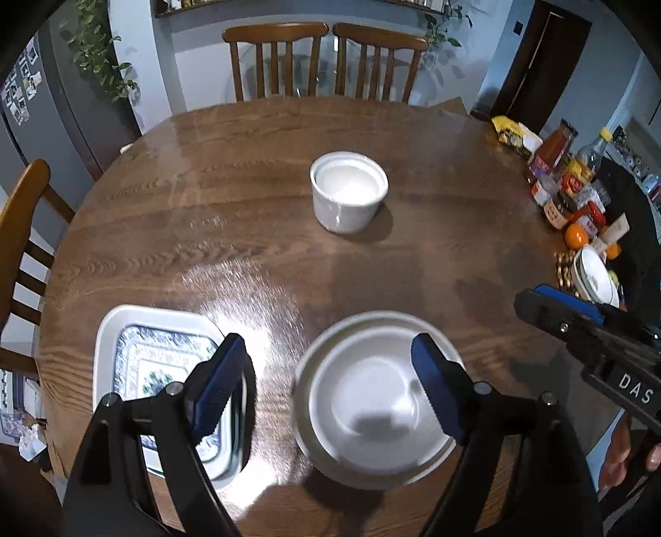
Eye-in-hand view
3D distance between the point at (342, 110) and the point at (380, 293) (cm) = 40.4
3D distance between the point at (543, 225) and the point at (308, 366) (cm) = 50.0
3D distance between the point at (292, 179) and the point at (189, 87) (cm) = 127.0
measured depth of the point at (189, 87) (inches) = 37.0
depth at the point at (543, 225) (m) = 0.365
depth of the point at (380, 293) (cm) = 26.9
